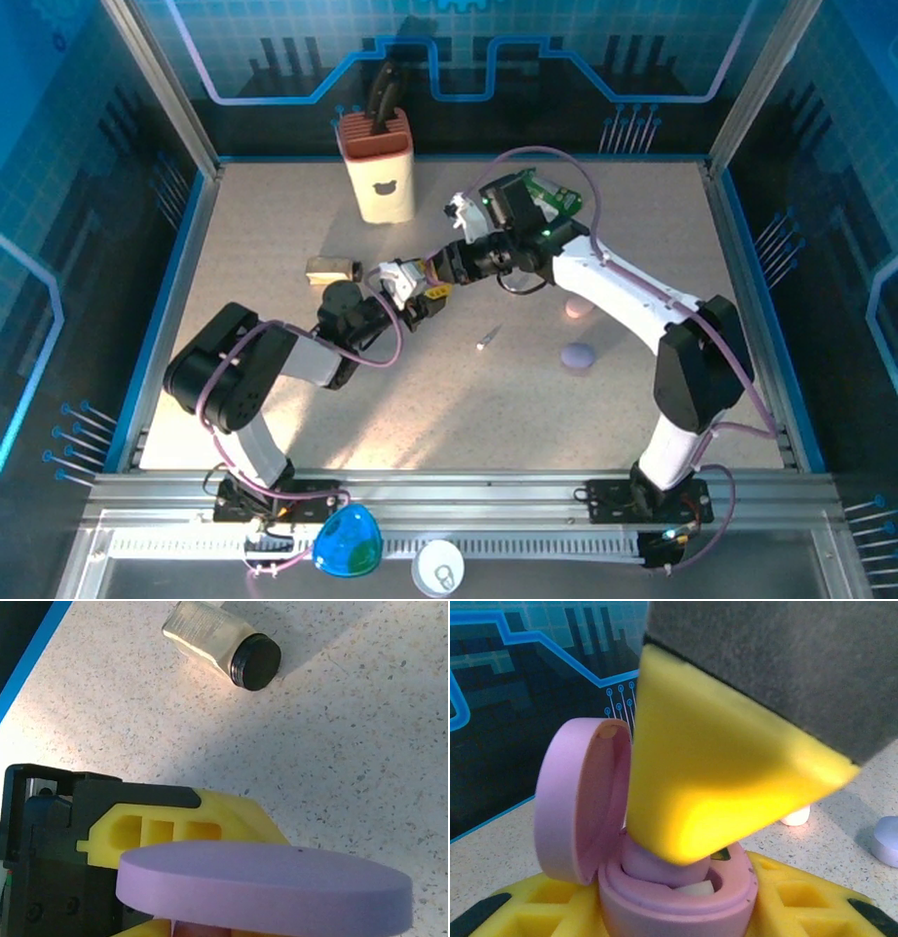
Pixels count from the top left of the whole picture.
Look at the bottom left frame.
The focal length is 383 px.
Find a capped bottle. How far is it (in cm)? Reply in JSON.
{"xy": [218, 641], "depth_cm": 29.9}
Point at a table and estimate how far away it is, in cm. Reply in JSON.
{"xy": [389, 734], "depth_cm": 25.6}
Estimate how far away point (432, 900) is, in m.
0.222
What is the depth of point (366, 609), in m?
0.283
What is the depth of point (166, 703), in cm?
37.6
